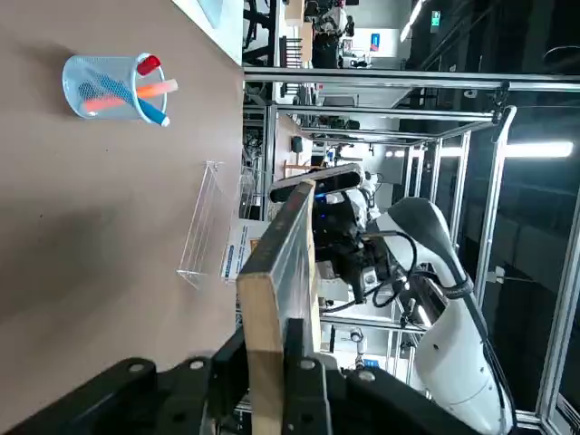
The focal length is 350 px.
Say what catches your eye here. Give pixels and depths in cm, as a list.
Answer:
- book [276, 273]: 11.6 cm

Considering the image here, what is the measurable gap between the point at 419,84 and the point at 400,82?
0.196ft

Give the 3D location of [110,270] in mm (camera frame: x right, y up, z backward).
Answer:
(-296, -78, -571)

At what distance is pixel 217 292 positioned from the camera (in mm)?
1132

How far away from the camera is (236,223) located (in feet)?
3.053

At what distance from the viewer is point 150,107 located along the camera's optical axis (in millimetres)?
471

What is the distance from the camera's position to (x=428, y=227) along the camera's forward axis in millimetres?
542

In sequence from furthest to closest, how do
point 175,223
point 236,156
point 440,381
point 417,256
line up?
point 236,156 > point 175,223 > point 440,381 > point 417,256

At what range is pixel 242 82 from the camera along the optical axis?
1220 mm

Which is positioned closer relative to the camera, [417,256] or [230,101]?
[417,256]

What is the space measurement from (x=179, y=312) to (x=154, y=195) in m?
0.318

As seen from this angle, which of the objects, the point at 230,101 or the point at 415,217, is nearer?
the point at 415,217

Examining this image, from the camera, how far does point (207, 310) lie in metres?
1.056

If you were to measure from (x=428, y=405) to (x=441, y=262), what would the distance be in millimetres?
503

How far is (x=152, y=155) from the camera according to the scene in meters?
0.677

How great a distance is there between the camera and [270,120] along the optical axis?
1852 mm

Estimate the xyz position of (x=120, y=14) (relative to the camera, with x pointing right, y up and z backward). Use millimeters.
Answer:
(-269, 327, -545)

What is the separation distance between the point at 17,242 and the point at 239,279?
415mm
